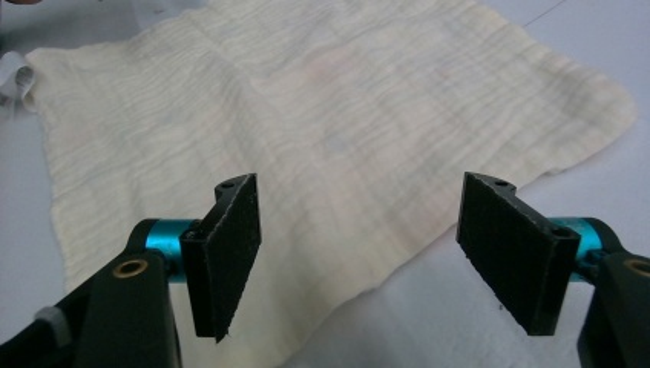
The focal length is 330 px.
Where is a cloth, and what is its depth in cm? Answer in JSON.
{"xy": [307, 115], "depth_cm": 19.3}
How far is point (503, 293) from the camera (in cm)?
8.0
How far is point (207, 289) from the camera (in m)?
0.067
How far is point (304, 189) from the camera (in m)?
0.163
